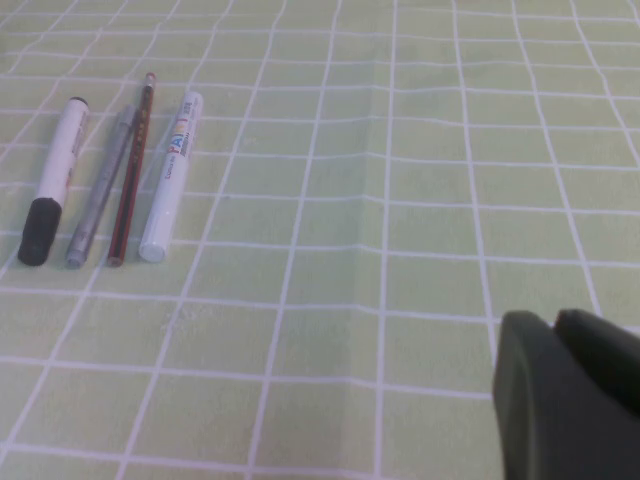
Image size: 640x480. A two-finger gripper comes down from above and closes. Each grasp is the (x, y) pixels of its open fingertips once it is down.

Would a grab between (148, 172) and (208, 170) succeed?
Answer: Yes

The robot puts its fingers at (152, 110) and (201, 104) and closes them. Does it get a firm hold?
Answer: No

